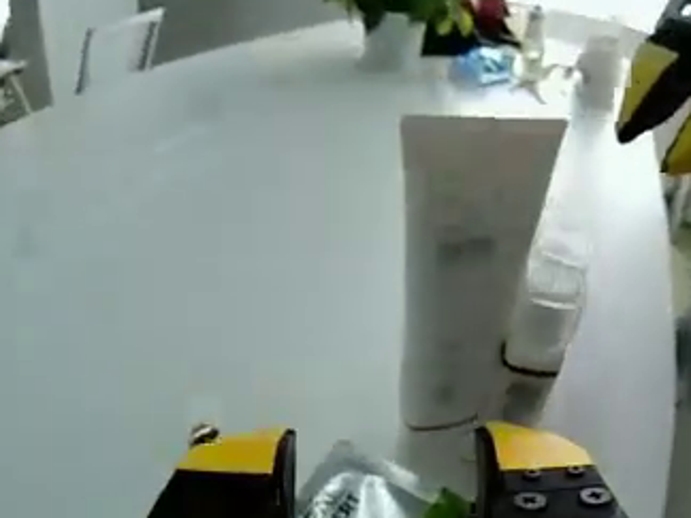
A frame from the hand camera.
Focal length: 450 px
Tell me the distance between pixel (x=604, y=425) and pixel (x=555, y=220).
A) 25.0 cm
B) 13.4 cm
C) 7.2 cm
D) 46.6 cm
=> A
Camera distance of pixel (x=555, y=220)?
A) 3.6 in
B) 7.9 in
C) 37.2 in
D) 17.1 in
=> D
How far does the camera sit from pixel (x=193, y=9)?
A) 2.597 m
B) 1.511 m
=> A
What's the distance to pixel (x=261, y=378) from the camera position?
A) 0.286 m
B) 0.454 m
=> A
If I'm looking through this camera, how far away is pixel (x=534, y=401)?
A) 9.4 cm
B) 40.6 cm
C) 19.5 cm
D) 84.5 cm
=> C
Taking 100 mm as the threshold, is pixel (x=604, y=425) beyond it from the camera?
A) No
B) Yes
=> B
